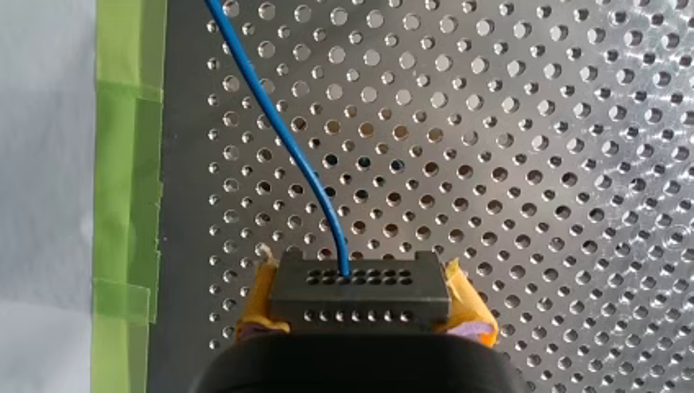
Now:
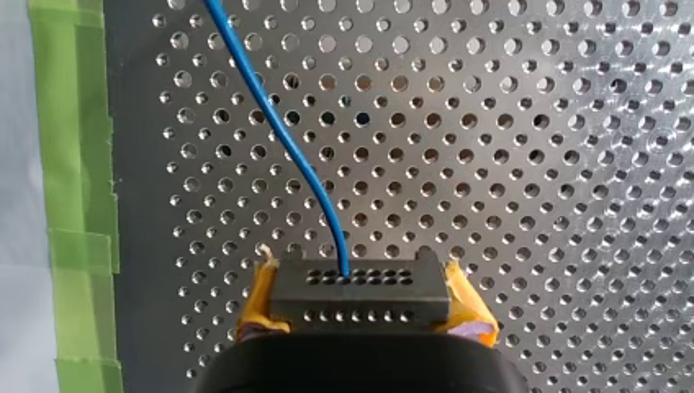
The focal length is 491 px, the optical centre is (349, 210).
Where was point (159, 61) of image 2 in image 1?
[211, 136]
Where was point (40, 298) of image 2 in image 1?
[78, 341]
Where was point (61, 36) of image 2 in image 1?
[122, 108]
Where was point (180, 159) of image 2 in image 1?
[222, 224]
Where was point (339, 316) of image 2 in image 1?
moved
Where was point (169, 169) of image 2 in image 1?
[210, 232]
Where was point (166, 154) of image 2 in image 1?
[208, 218]
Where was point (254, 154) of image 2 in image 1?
[290, 223]
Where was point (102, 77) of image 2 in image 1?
[157, 147]
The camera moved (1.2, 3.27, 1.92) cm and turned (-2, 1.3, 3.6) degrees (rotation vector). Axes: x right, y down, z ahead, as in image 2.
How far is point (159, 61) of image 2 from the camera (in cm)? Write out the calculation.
Same point in image 1: (211, 136)
Lens distortion: small
With the camera's turn undone = (211, 136) rotated by (2, -1.3, -3.6) degrees = (193, 127)
Parallax in y = 127 − 61 = 66 px
Pixels from centre = 127 − 210 = -83 px
Depth = (focal length × move down − pixels from centre × move ahead) / parallax = (491 × 3.27 − (-83) × 1.92) / 66 = (1605.57 − (-159.36)) / 66 = 1764.93 / 66 = 26.7 cm
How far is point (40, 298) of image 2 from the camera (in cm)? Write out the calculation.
Same point in image 1: (78, 341)
Lens distortion: small
With the camera's turn undone = (78, 341) rotated by (2, -1.3, -3.6) degrees = (74, 341)
Parallax in y = 341 − 298 = 43 px
Pixels from centre = 341 − 210 = 131 px
Depth = (focal length × move down − pixels from centre × move ahead) / parallax = (491 × 3.27 − 131 × 1.92) / 43 = (1605.57 − 251.52) / 43 = 1354.05 / 43 = 31.5 cm
